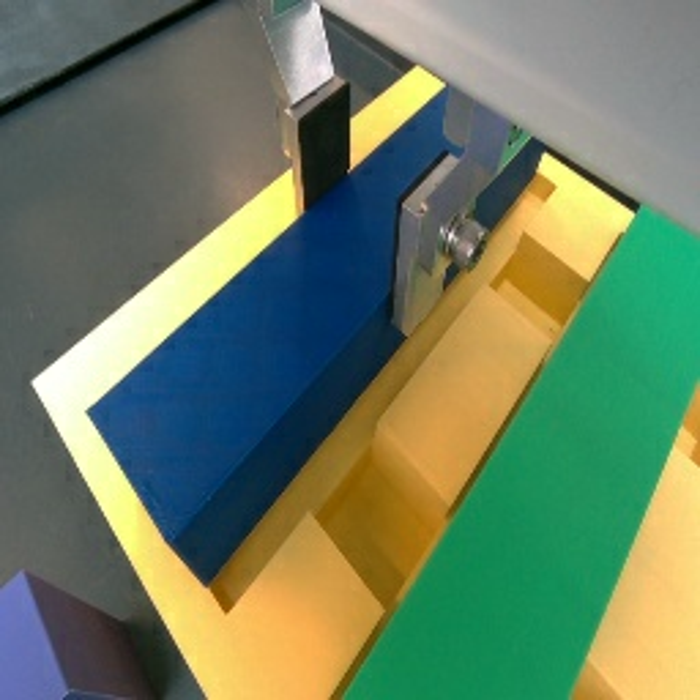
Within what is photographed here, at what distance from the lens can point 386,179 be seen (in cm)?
16.2

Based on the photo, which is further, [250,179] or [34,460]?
[250,179]

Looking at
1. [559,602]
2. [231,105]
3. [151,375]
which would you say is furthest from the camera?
[231,105]

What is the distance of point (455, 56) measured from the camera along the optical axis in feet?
0.231

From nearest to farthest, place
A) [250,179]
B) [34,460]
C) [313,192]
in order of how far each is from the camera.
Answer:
1. [313,192]
2. [34,460]
3. [250,179]

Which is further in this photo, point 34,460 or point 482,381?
point 34,460

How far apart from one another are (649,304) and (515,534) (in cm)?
8.2

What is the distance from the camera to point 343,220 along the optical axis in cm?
15.3

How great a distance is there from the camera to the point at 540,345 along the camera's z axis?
0.543 ft

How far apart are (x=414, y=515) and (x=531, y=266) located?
0.105m

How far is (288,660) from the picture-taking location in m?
0.118

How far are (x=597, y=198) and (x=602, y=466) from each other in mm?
128

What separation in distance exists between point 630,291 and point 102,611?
0.205 metres

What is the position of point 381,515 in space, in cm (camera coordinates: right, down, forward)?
(1.5, 4.8, 16.4)

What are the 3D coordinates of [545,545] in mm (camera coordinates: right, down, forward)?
(51, 37, 107)

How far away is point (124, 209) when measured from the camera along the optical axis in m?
0.266

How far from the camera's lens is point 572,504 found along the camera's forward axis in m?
0.112

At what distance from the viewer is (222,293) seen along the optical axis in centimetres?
13.8

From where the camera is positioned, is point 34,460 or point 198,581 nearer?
point 198,581

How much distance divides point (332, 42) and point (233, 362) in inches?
11.73

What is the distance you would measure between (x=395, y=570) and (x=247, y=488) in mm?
65

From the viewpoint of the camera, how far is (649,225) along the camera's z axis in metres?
0.158

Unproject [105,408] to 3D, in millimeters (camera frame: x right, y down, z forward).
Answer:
(-67, 12, 119)
